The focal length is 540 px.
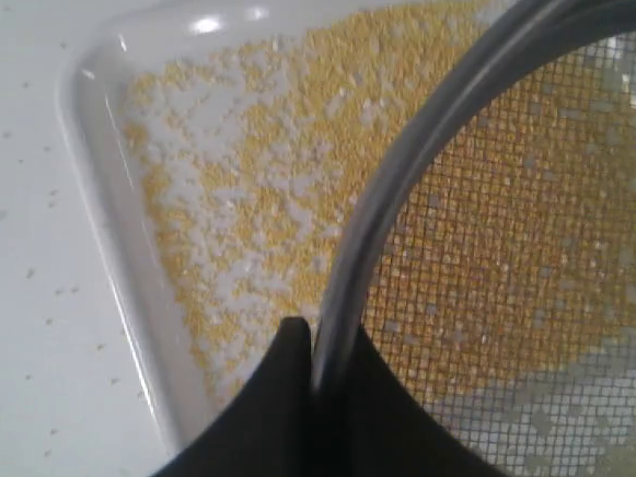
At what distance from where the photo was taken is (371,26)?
0.725 feet

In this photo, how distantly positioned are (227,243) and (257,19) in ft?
0.297

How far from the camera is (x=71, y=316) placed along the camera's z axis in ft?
0.680

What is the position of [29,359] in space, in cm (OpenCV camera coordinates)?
(-10.9, 4.5, 20.6)

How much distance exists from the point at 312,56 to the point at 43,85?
0.339 feet

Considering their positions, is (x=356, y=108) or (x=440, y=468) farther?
(x=356, y=108)

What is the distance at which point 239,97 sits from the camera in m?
0.212

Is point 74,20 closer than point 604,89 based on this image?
Yes

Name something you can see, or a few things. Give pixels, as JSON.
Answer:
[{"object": "mesh", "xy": [511, 251]}]

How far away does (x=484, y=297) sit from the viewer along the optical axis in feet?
0.719

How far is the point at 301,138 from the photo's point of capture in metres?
0.217

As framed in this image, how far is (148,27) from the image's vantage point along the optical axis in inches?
8.04

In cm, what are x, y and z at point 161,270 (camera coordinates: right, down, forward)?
(-6.1, 1.2, 21.0)

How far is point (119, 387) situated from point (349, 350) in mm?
146

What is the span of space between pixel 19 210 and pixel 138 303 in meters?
0.056

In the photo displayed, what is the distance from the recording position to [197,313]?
0.214 m

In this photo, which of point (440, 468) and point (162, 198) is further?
point (162, 198)

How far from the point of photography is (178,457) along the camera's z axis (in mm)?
69
